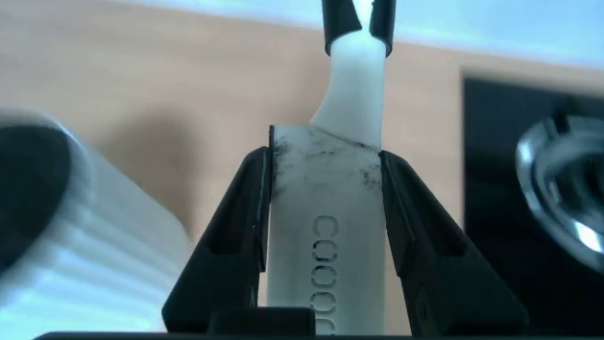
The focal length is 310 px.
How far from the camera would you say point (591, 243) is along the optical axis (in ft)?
1.220

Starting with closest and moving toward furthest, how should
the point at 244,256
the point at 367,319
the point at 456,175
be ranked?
the point at 244,256
the point at 367,319
the point at 456,175

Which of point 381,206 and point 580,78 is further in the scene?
point 580,78

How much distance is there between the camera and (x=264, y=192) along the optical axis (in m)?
0.106

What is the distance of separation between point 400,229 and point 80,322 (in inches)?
9.76

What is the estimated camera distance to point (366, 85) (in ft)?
0.419

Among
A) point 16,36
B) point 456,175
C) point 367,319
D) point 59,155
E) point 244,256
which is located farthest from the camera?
point 16,36

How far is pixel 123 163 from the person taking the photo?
43.7cm

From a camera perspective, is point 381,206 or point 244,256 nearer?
point 244,256

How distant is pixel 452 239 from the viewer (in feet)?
0.285

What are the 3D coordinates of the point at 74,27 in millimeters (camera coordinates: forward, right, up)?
(605, -440, 276)

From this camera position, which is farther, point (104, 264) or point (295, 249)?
point (104, 264)

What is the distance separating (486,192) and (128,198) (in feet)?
1.355

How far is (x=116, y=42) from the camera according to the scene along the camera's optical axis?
579 millimetres

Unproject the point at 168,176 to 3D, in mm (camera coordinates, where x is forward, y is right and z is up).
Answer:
(427, -181, -8)

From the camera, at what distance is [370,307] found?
0.112 meters

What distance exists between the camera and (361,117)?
0.412ft

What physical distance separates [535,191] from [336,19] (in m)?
0.409

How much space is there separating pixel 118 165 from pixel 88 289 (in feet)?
0.842

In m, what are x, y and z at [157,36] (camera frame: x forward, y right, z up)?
(0.587, -0.270, 0.249)

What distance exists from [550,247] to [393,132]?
9.34 inches

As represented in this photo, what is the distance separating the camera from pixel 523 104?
0.496 m

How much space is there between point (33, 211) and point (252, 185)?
0.167 m
